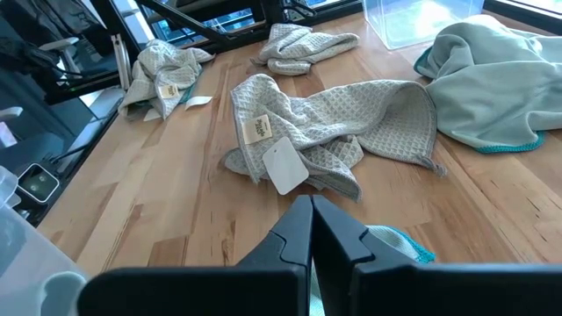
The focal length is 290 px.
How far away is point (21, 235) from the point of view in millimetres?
166

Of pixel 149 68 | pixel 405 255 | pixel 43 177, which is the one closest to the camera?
pixel 405 255

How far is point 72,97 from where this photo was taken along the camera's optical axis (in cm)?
75.6

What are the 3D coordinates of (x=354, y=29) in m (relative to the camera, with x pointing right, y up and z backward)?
(0.143, 0.276, -0.601)

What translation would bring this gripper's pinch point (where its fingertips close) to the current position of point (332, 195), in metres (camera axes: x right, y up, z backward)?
(0.033, -0.017, -0.167)

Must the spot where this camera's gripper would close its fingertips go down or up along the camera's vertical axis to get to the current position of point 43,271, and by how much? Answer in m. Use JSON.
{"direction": "down", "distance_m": 0.051}

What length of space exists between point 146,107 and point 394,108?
0.465 m

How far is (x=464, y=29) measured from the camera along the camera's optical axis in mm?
309

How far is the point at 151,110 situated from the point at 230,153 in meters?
0.296

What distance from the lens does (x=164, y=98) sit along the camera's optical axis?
0.496 metres

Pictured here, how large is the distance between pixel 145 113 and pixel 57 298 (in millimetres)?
427

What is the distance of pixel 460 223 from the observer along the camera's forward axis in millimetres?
222

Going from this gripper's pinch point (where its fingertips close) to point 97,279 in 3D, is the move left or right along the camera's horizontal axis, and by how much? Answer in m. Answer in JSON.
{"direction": "left", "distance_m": 0.033}

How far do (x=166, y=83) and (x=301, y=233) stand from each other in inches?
20.26

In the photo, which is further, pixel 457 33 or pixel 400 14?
pixel 400 14

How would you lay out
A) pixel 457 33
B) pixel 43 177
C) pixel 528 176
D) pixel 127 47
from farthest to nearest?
pixel 127 47 → pixel 43 177 → pixel 457 33 → pixel 528 176

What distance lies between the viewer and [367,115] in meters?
0.323

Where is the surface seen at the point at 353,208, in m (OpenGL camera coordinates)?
(0.060, -0.045, -0.259)

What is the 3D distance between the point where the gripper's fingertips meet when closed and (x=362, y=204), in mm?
162

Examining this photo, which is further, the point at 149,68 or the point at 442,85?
the point at 149,68

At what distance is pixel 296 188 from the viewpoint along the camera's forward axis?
294 mm

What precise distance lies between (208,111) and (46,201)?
0.838ft

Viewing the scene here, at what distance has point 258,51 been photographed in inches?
25.54

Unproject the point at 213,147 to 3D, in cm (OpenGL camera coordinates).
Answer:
(-10.1, 1.6, -39.3)

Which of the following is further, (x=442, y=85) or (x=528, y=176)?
(x=442, y=85)

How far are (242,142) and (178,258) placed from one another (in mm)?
129

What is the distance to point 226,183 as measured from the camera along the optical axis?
0.329 metres
